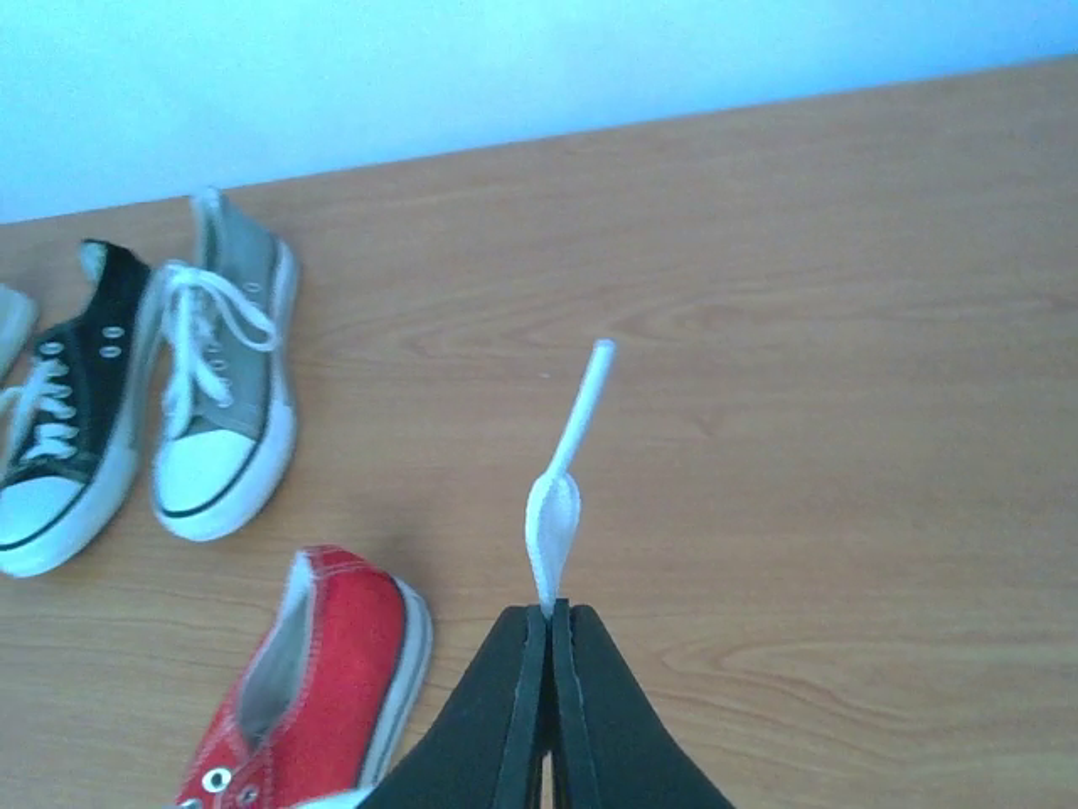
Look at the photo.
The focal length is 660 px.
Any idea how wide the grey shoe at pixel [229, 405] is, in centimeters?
7
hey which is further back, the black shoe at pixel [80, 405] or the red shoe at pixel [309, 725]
black shoe
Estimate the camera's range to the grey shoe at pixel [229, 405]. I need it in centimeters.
40
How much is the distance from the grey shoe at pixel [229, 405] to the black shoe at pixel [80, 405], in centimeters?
13
